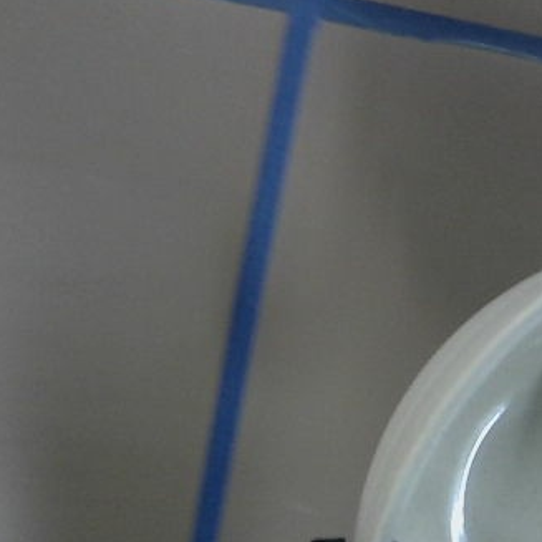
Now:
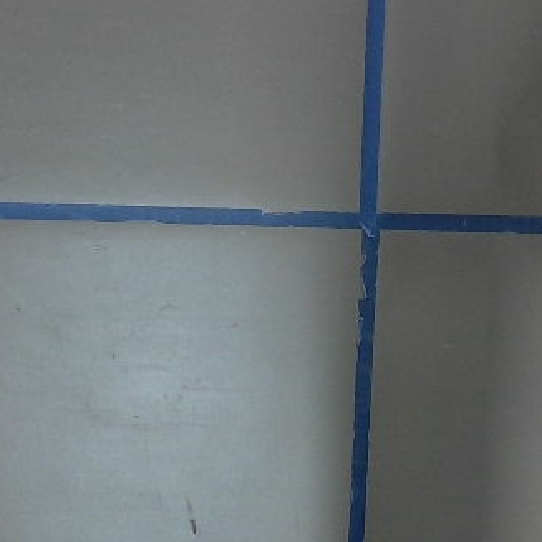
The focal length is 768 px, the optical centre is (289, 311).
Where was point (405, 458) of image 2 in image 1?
out of view
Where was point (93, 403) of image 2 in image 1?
out of view
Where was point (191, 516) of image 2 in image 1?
out of view
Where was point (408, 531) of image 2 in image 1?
out of view
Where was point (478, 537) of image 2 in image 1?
out of view
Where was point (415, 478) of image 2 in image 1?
out of view
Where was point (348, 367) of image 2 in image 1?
out of view
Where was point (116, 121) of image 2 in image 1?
out of view
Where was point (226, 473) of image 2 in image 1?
out of view
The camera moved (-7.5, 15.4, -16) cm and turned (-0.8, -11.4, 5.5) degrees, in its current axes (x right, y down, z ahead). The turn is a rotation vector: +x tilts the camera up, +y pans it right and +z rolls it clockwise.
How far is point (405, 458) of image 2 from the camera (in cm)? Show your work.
Match in image 1: out of view, so can't triangulate
Estimated depth ≈ 47.6 cm
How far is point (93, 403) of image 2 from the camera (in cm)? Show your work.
Match in image 1: out of view, so can't triangulate
Estimated depth ≈ 47.2 cm
